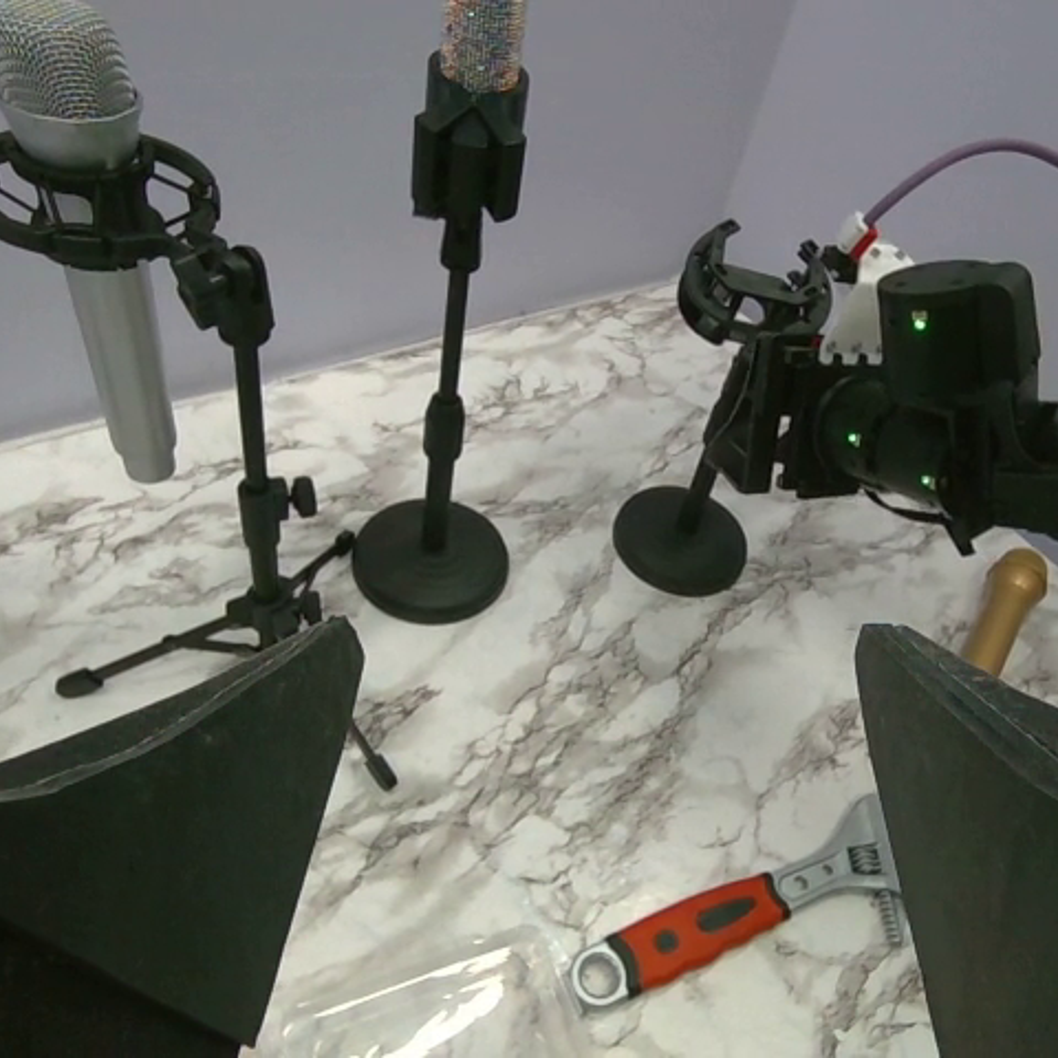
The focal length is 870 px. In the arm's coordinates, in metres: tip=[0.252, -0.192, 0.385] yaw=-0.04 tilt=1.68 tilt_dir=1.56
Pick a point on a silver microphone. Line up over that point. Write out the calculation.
Silver microphone: at (62, 89)
Where the gripper would land: below the picture
Offset right in the picture: about -0.210 m
Offset up in the picture: about 0.251 m
Picture right, in the arm's axes = (cos(yaw), sin(yaw)) = (cos(-0.04), sin(-0.04)) = (0.999, -0.040)
Picture up, in the arm's axes = (-sin(yaw), cos(yaw)) = (0.040, 0.999)
Move = offset right * picture right + offset up * picture up = -0.210 * (0.999, -0.040) + 0.251 * (0.040, 0.999) = (-0.200, 0.259) m
Goal = tip + move = (0.252, -0.192) + (-0.200, 0.259) = (0.052, 0.067) m
Length of the move = sqrt((-0.200)^2 + 0.259^2) = 0.327 m
Already lined up (within 0.02 m)? 0.327 >= 0.02, so no
